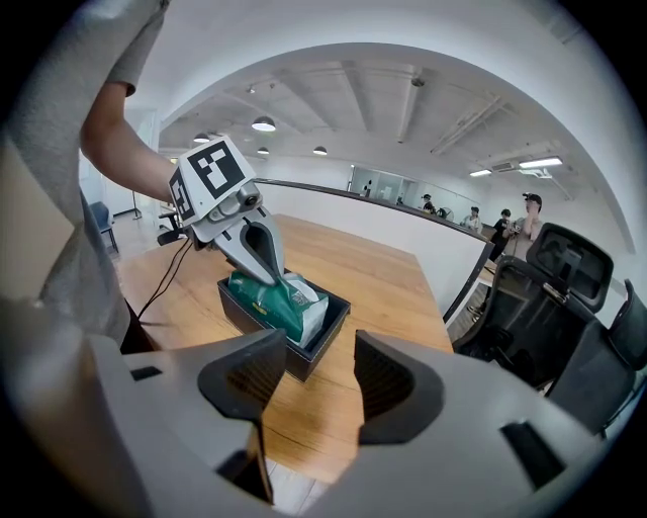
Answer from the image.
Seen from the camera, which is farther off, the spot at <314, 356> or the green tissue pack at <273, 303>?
the green tissue pack at <273, 303>
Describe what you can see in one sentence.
A person in a grey T-shirt uses a hand-held gripper with black-and-white markers on a green and white package in a dark box on a wooden table, with office chairs and a few people in the background.
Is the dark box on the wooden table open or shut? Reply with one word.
Open
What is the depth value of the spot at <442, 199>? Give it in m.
around 4.81 m
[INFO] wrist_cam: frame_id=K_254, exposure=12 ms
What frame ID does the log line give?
The frame ID is K_254.
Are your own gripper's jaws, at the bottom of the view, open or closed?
My gripper is open, with a gap between its two black fingers.
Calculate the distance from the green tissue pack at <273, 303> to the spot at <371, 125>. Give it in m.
around 6.32 m
